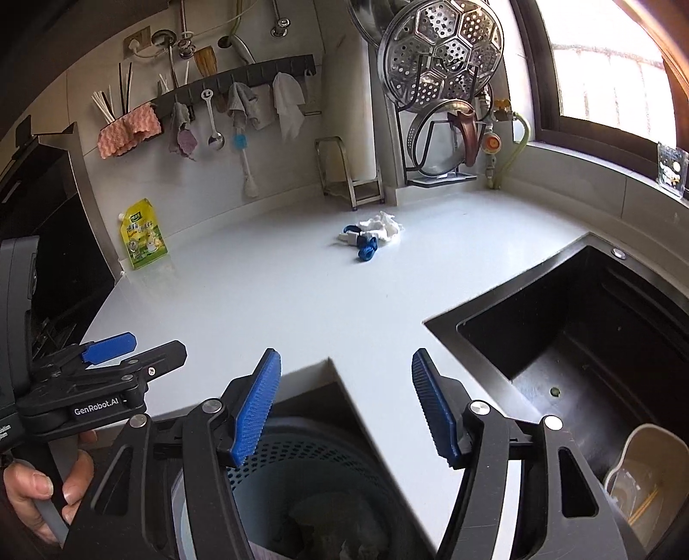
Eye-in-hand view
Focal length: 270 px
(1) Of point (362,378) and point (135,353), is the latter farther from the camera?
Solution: Yes.
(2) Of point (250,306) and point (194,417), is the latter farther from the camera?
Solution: No.
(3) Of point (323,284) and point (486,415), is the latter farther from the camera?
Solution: No.
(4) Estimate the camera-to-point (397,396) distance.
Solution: Point (397,396) sits about 193 mm away.
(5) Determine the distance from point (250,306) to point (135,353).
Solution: It's about 195 mm.
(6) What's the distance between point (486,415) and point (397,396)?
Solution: 131 mm or so.
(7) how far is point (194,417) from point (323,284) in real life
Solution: About 281 mm, straight-line.
